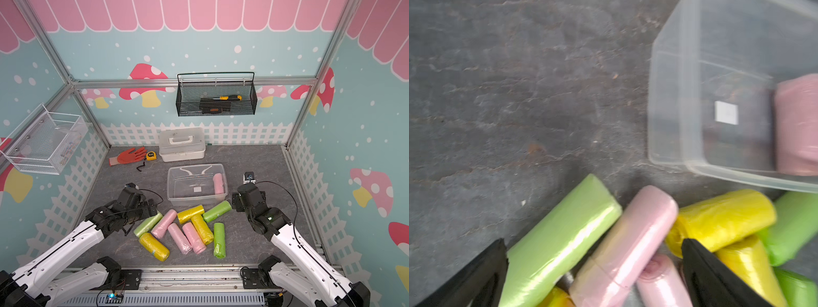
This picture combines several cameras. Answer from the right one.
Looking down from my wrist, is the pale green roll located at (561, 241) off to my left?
Yes.

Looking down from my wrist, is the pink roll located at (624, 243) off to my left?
No.

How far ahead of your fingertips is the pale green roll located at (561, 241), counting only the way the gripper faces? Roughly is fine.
5 cm.

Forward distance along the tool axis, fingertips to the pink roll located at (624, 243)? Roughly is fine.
6 cm.

